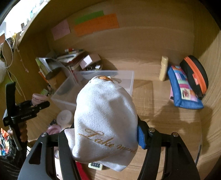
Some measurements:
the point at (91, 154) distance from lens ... 55 mm
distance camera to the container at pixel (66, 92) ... 317 mm
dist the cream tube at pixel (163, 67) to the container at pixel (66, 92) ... 386 mm
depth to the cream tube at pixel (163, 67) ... 259 mm
